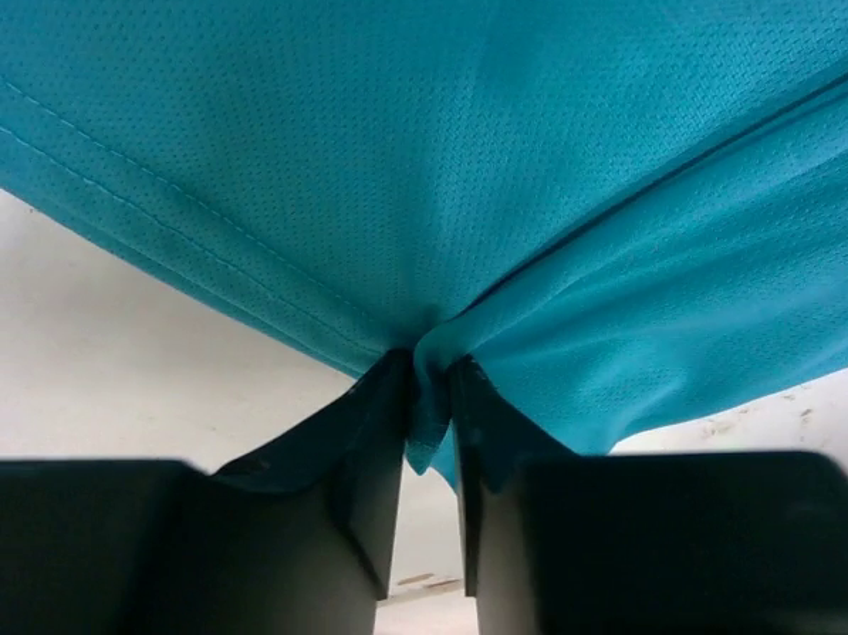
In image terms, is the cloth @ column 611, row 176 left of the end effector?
no

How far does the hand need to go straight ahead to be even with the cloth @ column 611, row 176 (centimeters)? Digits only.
0.6

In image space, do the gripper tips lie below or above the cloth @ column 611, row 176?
below

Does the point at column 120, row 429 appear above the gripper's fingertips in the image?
no

